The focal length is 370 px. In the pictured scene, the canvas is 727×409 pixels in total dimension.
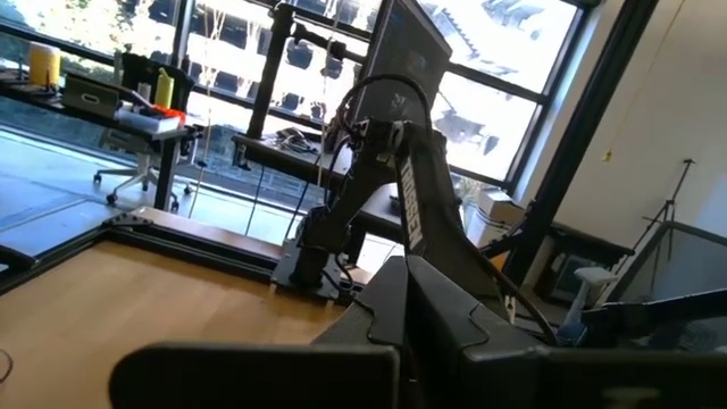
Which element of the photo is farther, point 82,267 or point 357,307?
point 82,267

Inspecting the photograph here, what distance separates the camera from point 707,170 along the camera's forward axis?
3.051 meters

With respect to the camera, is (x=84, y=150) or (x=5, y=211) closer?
(x=5, y=211)

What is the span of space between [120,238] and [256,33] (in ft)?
9.675

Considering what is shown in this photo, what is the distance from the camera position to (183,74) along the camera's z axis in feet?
7.737

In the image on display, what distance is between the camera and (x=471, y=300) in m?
0.074

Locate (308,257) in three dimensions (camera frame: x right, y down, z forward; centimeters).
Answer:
(-10.8, 9.1, 67.8)

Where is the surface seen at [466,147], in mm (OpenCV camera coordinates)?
(944, -580, 3490)

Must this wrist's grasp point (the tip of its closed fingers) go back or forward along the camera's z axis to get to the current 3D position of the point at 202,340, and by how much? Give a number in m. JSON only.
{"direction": "forward", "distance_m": 0.396}

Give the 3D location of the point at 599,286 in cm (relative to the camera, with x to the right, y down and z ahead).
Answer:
(109.5, 37.2, 171.5)

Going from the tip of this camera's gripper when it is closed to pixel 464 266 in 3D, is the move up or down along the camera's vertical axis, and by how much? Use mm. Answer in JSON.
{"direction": "down", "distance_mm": 24}

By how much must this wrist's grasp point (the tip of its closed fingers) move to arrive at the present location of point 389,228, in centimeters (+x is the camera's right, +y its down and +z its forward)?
(5.6, 4.4, 100.3)

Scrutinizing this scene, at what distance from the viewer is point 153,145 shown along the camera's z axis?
2.224m

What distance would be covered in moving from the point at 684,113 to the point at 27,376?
398.1 centimetres

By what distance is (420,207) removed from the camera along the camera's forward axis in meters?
0.311

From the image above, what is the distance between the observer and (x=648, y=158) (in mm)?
3054

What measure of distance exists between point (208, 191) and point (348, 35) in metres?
1.817

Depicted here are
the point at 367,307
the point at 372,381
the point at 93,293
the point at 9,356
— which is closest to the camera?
the point at 372,381

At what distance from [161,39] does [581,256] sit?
13.818ft

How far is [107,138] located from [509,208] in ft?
10.158

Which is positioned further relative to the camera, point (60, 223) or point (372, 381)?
point (60, 223)

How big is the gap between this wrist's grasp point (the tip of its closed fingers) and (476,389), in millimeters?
59

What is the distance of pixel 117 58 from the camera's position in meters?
2.356

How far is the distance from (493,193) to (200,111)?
2.750 metres

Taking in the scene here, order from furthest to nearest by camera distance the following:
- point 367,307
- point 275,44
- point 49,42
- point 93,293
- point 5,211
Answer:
1. point 49,42
2. point 5,211
3. point 275,44
4. point 93,293
5. point 367,307

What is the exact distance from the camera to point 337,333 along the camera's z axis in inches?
2.40

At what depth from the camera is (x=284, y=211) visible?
10.806 feet
